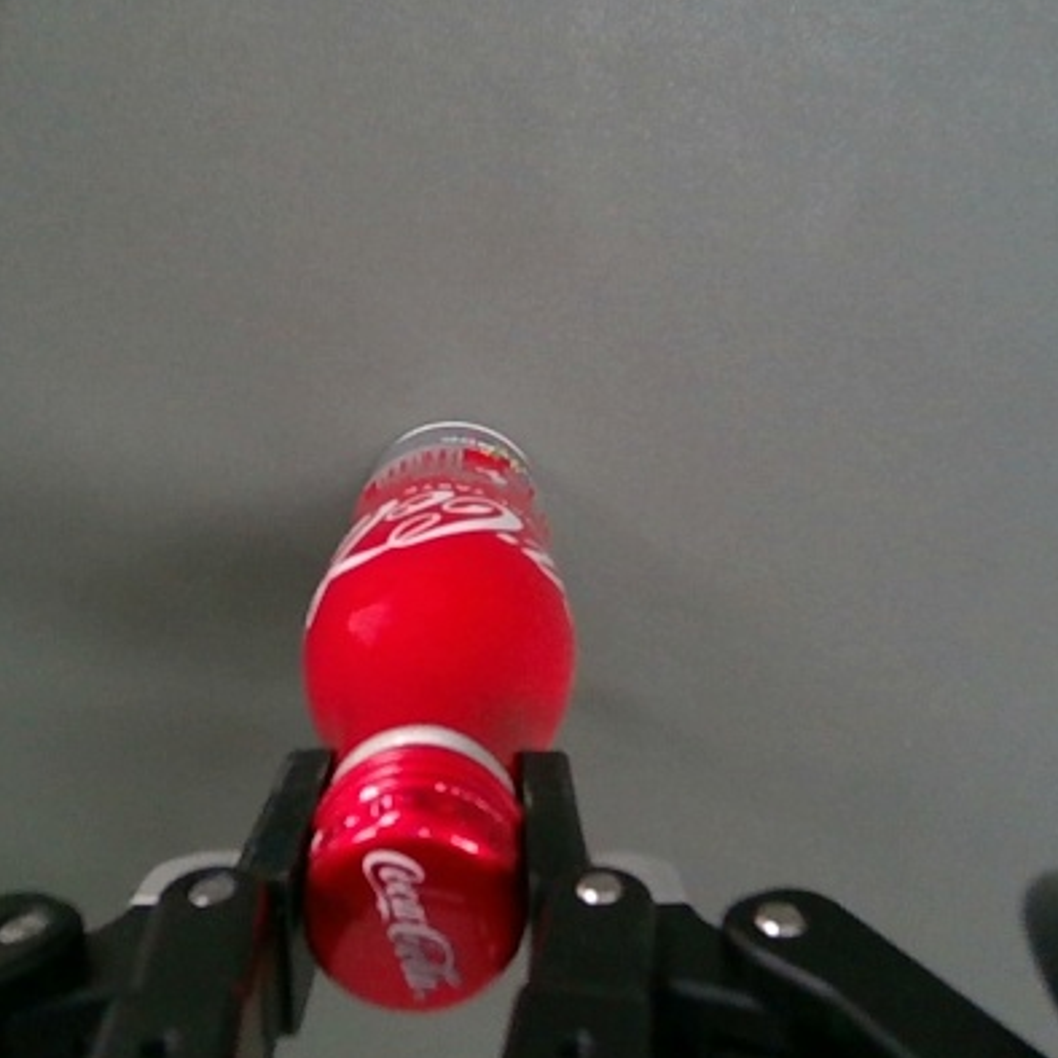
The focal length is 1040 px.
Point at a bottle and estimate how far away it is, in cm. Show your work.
Location: (441, 632)
Endpoints: (312, 715), (562, 715)
Size in the image = 562 - 312 = 250 px
Real size ≈ 4.0 cm
Depth = focal length · real size / size in the image = 1040 · 4.0 / 250 = 16.6 cm
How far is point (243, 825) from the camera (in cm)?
31.9
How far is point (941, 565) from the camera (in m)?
0.307
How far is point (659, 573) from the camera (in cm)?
30.4
